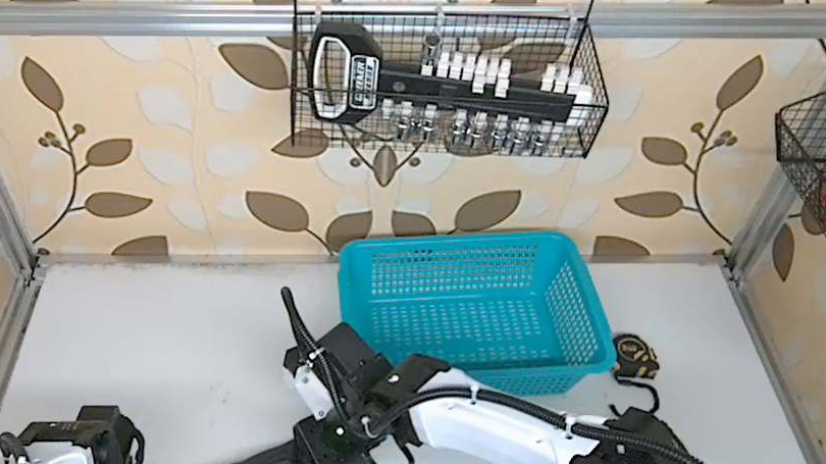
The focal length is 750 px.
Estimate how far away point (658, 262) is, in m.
1.238
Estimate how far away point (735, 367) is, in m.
1.102
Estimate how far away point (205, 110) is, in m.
1.043
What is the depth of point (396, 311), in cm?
116.7
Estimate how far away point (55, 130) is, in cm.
108.0
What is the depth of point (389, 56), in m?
0.861
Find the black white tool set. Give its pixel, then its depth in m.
(349, 81), 0.866 m
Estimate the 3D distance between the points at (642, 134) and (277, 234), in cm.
56.8
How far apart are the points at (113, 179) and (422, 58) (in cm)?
53.5
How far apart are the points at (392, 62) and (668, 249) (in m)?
0.645
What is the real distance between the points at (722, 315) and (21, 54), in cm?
109.2
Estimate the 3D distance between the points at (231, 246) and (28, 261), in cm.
34.2
